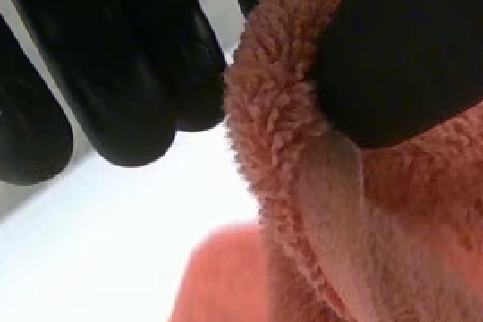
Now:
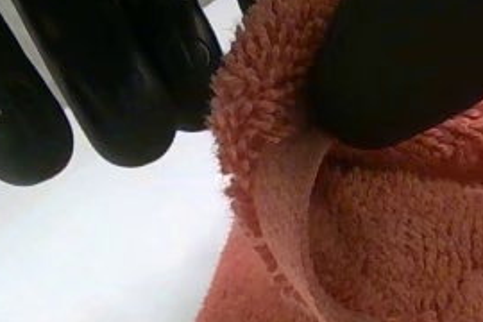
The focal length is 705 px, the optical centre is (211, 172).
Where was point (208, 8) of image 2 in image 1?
hidden
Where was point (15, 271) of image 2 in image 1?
out of view
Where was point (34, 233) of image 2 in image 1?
out of view
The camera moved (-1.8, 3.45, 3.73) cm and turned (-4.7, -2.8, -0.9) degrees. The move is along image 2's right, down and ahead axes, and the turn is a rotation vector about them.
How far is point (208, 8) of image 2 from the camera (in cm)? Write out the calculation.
In image 1: hidden, so can't triangulate
Estimated depth ≈ 68.7 cm
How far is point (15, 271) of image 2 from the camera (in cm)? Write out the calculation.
In image 1: out of view, so can't triangulate
Estimated depth ≈ 40.6 cm
